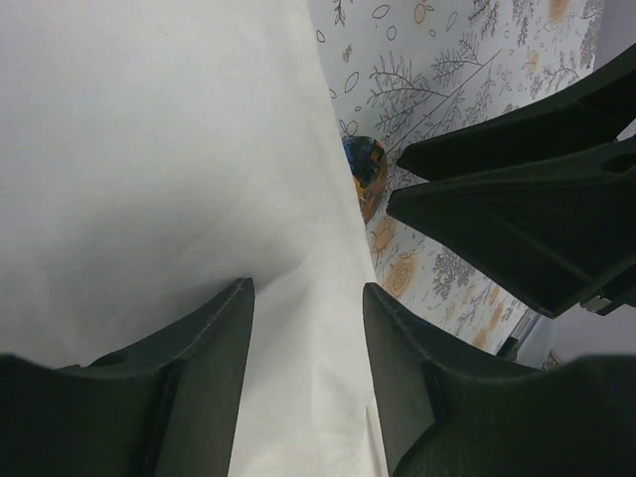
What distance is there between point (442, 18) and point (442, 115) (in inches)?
1.91

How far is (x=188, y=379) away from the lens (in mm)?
71

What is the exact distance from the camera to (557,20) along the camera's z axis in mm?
288

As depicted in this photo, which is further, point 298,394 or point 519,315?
point 519,315

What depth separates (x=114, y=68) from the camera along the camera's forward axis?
0.100m

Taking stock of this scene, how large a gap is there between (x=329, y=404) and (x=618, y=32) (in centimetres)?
44.5

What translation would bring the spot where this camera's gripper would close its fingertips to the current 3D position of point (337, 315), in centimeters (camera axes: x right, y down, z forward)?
(1.5, 2.0, 5.2)

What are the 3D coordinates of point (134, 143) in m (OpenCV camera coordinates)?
(-0.049, -0.028, 0.109)

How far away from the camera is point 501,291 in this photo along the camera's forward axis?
387mm

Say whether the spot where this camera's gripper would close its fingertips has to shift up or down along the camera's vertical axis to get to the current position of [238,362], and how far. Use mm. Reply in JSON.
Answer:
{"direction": "down", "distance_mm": 19}

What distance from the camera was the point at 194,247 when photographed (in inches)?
5.19

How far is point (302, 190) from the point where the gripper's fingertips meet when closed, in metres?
0.040

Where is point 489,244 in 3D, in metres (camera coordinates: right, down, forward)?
(0.073, 0.001, 0.159)

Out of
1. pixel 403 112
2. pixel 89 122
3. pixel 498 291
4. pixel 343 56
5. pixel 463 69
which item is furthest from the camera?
pixel 498 291

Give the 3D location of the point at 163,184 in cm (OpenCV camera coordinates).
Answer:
(-4.4, -1.8, 11.8)

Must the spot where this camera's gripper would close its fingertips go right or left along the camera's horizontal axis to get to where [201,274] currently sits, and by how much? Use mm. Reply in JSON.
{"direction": "left", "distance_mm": 37}

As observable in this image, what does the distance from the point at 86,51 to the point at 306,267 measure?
0.112 meters

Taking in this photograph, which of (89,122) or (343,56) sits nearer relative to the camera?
(89,122)

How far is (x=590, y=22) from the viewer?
339mm

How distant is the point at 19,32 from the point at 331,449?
24.7 cm

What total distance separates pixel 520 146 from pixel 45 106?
7.05 inches

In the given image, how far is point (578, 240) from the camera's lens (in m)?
0.140

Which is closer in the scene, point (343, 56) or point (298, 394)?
point (343, 56)

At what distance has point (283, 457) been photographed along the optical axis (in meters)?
0.207

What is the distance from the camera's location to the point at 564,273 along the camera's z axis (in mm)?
148

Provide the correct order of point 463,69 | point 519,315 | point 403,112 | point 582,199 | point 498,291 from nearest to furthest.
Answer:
point 582,199 → point 403,112 → point 463,69 → point 498,291 → point 519,315

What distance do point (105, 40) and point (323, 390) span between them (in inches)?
7.32
